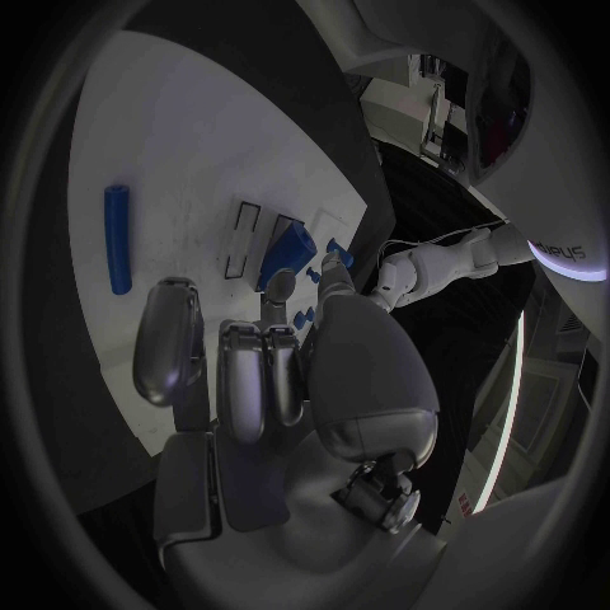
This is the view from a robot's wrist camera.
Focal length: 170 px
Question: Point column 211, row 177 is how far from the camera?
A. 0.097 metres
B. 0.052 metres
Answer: A.

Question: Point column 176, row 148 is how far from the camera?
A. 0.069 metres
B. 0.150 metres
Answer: A.

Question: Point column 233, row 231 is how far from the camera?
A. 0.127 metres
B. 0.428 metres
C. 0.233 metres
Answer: A.

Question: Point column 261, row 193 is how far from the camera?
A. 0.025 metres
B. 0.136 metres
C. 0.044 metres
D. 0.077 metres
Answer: B.

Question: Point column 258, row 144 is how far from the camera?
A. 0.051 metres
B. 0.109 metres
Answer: B.

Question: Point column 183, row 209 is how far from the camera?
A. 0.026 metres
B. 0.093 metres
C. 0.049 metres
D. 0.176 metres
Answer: B.

